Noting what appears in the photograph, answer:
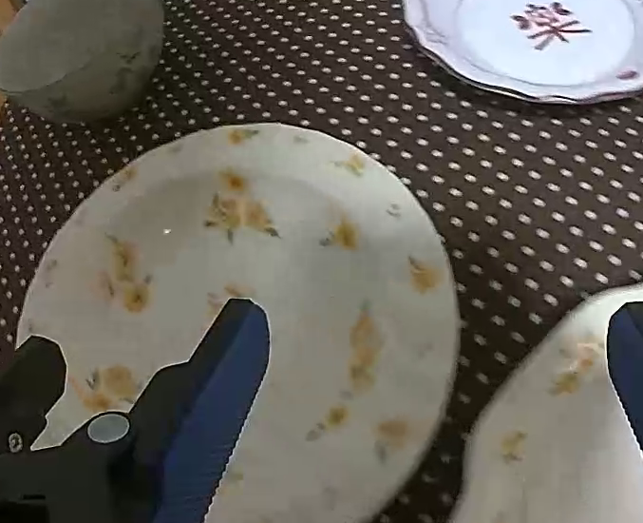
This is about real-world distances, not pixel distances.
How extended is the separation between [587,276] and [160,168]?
0.688 ft

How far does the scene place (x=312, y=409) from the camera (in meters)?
0.232

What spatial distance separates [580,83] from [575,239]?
9.3cm

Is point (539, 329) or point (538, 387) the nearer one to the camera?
point (538, 387)

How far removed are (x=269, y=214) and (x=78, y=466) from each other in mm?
205

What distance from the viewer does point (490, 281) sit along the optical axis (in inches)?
9.89

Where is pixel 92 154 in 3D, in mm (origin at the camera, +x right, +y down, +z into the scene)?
(-146, -60, 344)

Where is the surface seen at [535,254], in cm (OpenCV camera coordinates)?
(9.6, -0.2, 25.2)

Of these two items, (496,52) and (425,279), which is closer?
(425,279)

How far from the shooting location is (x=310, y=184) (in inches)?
10.33

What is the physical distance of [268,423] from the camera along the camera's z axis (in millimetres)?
236

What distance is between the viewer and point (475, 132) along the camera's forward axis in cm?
29.1

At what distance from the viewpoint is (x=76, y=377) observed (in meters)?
0.247

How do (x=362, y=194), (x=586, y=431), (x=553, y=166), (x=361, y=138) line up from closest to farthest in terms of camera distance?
1. (x=586, y=431)
2. (x=362, y=194)
3. (x=553, y=166)
4. (x=361, y=138)

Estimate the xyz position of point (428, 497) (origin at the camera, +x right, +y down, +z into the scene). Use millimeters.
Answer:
(38, 95, 217)

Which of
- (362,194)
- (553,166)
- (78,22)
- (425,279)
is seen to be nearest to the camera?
(425,279)

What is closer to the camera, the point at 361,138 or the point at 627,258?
the point at 627,258

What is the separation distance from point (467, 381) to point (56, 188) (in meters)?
0.263

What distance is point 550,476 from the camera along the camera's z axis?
0.583 ft

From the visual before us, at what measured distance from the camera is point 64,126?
36.4 centimetres

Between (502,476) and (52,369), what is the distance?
13.6 cm

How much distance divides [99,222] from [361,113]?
15.2 cm

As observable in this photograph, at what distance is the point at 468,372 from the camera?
23.6 cm
